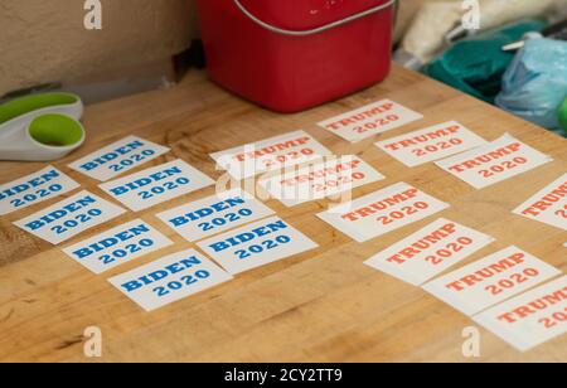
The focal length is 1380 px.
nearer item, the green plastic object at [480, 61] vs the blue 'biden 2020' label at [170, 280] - The blue 'biden 2020' label.
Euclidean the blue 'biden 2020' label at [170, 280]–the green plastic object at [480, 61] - 47.9 cm.
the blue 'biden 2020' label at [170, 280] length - 8.4 cm.
